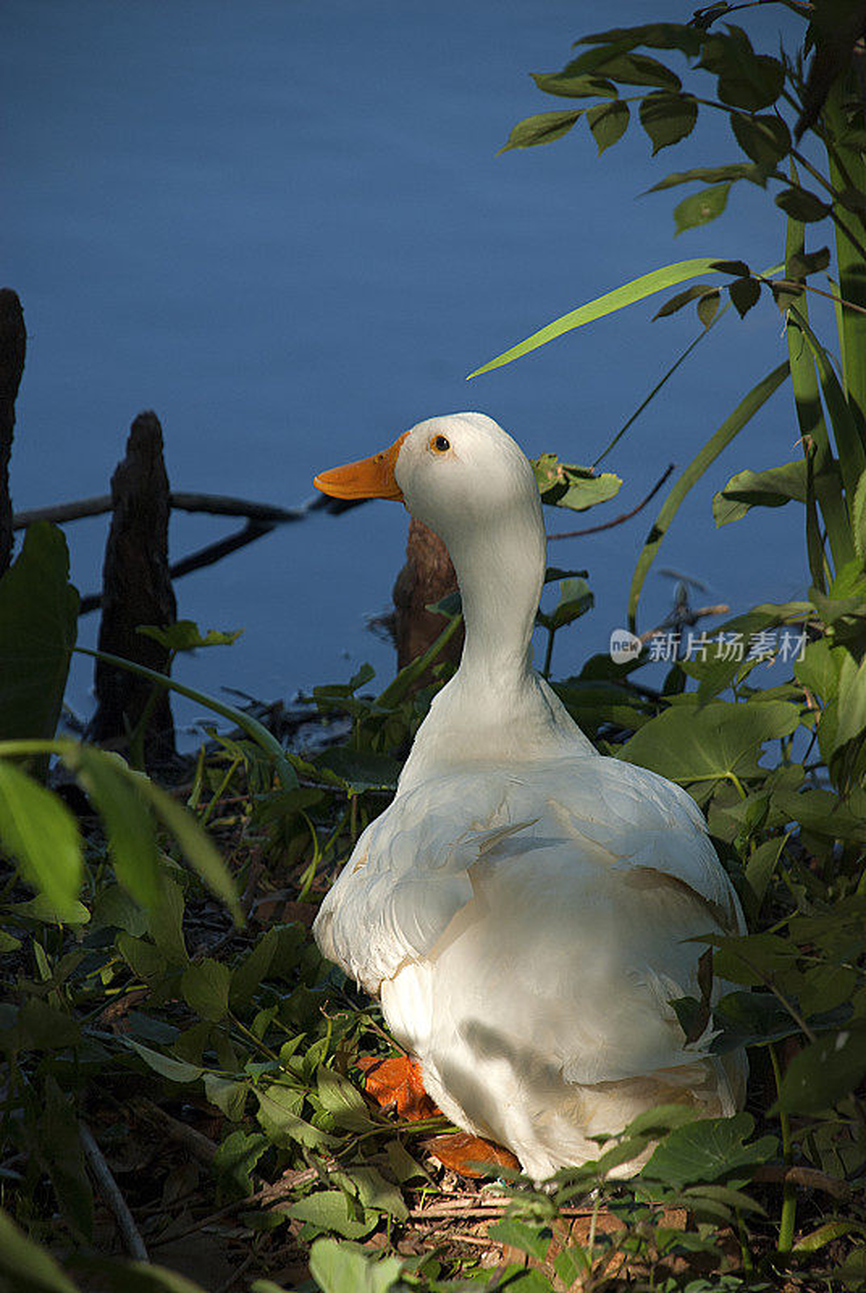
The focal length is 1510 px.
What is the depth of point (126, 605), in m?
1.556
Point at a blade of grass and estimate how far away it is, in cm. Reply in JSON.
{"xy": [815, 424], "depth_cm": 108.9}
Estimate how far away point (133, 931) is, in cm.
93.6
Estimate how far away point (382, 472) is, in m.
1.090
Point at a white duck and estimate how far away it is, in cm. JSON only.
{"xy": [527, 860], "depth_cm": 81.6}
